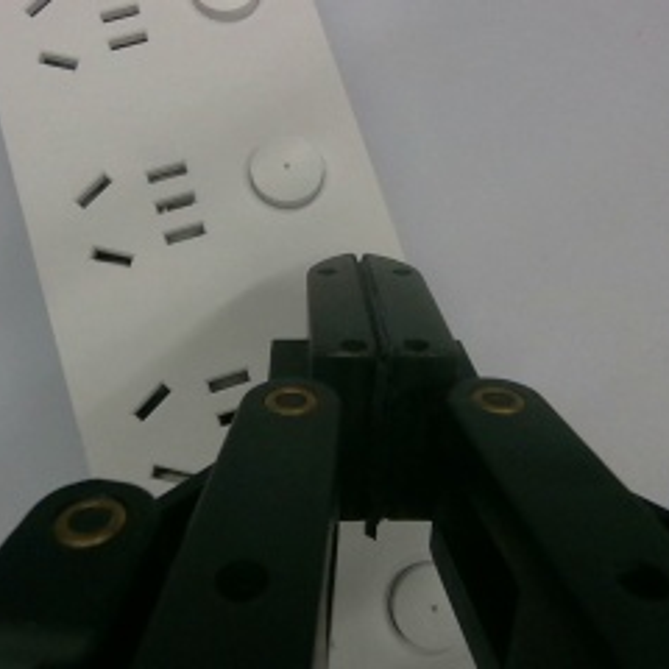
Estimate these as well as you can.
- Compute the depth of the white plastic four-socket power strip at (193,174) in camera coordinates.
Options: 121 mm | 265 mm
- 121 mm
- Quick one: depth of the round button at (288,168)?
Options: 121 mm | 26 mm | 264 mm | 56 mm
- 121 mm
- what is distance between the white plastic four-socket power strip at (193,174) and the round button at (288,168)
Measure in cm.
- 1.9 cm.
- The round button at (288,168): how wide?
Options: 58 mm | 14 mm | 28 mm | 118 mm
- 14 mm
